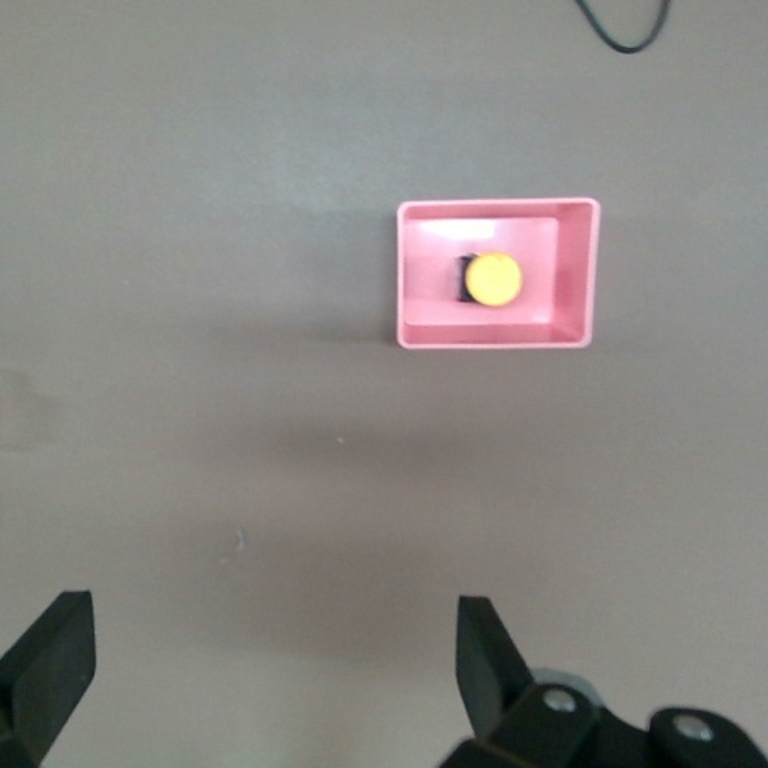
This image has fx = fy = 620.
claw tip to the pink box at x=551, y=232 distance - 44.9cm
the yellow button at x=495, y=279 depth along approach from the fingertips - 30.0cm
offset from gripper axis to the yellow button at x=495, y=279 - right: 13.9cm; up: 10.4cm
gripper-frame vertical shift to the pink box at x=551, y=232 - up: 14.7cm
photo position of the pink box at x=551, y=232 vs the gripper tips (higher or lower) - higher
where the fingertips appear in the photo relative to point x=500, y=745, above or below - above
